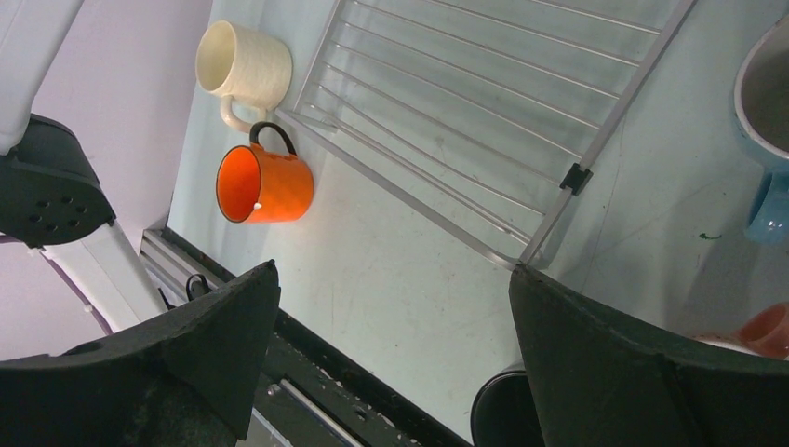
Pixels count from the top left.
What distance is the cream cup seen at column 244, row 63 from the robot's fingertips?
(A) 86.5 cm
(B) 43.7 cm
(B) 43.7 cm

